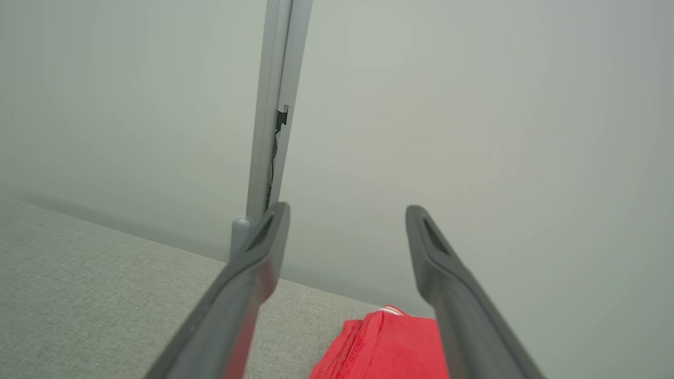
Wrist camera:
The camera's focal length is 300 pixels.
estimated 3D distance, the red cloth near (383, 363) to the spot at pixel (352, 76): 410 mm
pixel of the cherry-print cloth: Not in view
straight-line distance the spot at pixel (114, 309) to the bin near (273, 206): Can't see any bin
lens-to-spot at pixel (368, 33) distance: 452 mm
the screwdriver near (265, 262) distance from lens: Not in frame
